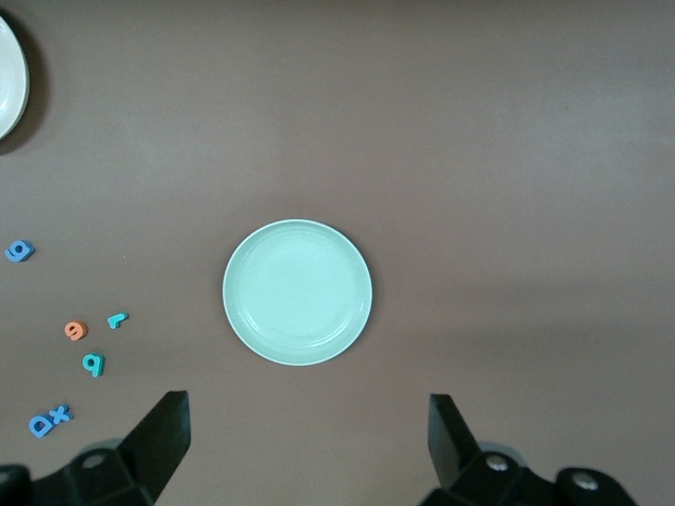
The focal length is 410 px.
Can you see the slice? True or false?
False

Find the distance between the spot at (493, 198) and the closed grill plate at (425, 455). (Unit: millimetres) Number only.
Can't see any closed grill plate

